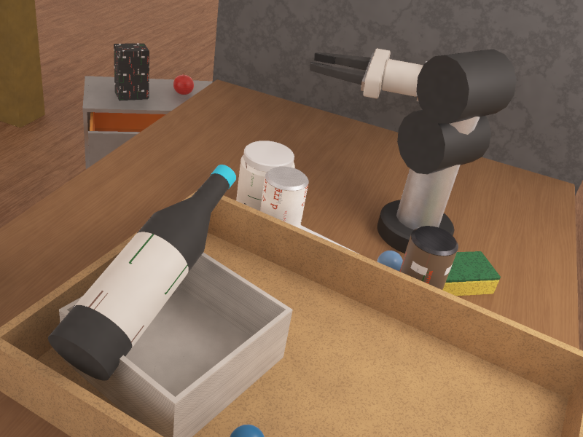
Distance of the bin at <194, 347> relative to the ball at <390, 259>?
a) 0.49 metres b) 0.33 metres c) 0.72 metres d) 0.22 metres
b
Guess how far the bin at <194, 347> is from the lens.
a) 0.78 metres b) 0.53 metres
a
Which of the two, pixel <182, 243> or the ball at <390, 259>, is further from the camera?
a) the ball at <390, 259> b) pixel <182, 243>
a
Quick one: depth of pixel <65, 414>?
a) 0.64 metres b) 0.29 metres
a
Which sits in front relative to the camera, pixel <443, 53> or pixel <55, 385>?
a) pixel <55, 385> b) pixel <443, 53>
a
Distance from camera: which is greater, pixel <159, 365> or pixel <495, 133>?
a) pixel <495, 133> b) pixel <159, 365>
a
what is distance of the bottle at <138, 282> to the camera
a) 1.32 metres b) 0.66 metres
b
